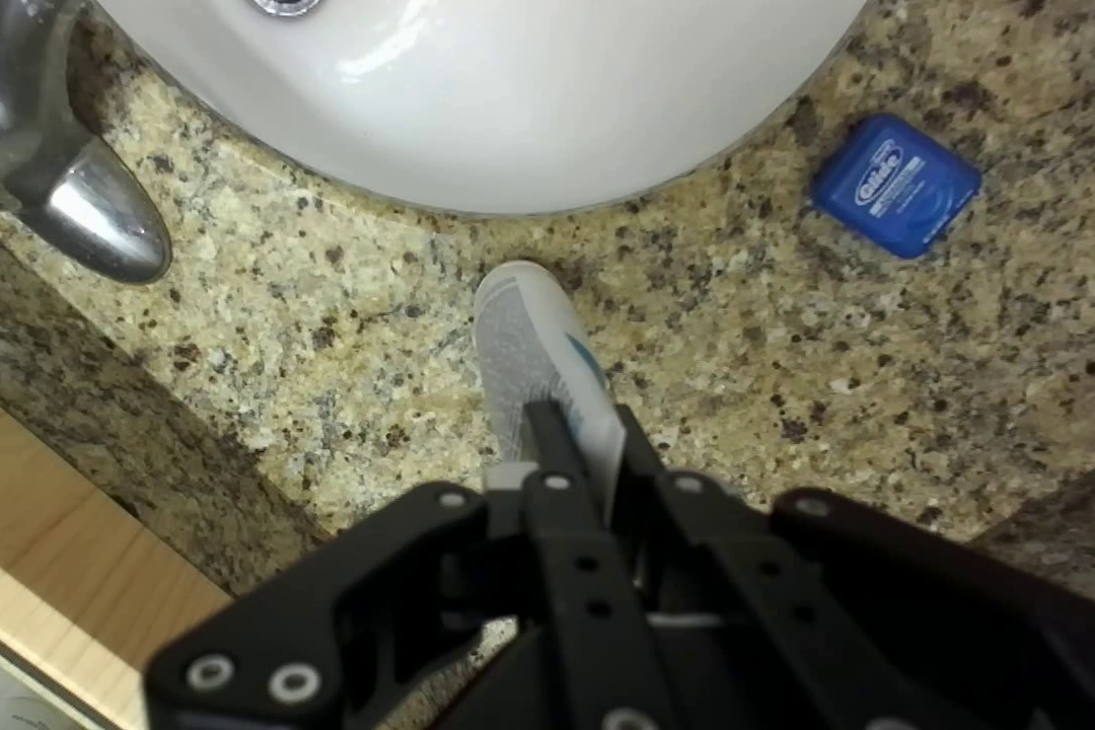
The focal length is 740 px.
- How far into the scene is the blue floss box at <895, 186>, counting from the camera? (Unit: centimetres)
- 28.4 cm
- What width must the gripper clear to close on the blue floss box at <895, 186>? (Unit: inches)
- 2.0 in
